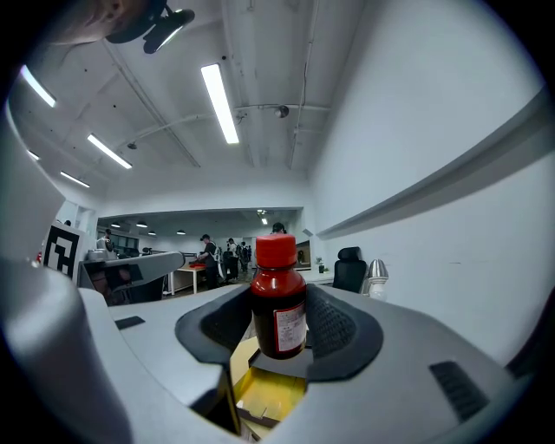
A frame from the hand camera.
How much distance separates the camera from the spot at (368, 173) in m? 1.01m
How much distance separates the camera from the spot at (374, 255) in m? 1.16m
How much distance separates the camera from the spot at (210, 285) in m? 3.37m
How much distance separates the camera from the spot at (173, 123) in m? 1.46m
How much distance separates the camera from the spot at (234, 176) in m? 3.17m
